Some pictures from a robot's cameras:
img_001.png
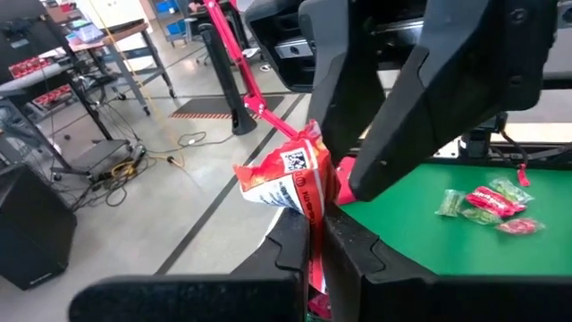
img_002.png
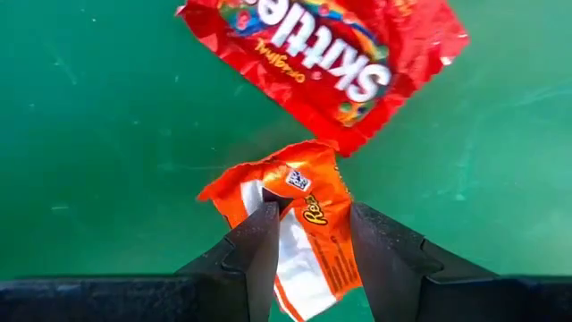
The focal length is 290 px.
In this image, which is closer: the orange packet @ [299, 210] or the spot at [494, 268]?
The orange packet @ [299, 210]
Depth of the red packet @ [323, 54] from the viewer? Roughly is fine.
0.1 m
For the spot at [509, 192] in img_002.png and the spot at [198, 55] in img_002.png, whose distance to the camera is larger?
The spot at [509, 192] in img_002.png
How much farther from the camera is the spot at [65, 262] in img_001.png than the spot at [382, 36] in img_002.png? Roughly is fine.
1.9 m
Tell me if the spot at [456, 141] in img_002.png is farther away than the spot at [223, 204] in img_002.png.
Yes
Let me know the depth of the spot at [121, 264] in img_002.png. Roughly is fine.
0.1 m
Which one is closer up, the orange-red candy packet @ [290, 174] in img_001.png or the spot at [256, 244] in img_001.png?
The orange-red candy packet @ [290, 174] in img_001.png
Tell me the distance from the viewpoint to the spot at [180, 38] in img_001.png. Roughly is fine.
6.6 m
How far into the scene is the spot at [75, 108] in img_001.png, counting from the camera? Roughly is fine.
4.4 m
